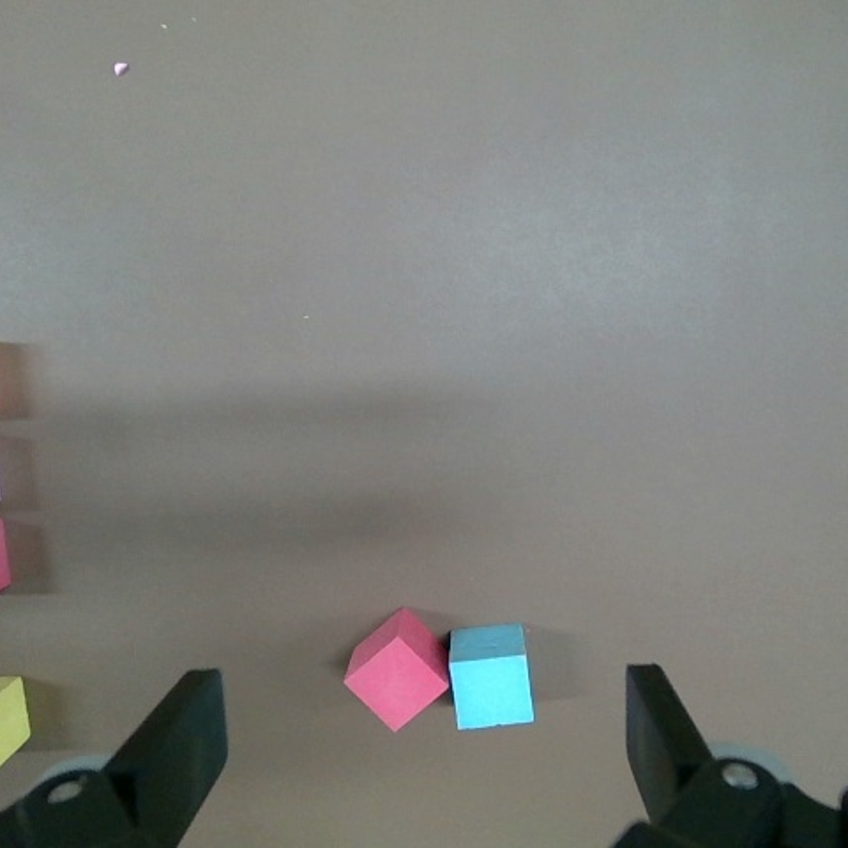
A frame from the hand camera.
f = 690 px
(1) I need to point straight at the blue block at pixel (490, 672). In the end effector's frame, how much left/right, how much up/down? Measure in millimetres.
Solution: right by 28 millimetres, down by 176 millimetres
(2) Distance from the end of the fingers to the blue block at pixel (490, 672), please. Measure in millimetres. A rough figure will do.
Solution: 399 millimetres
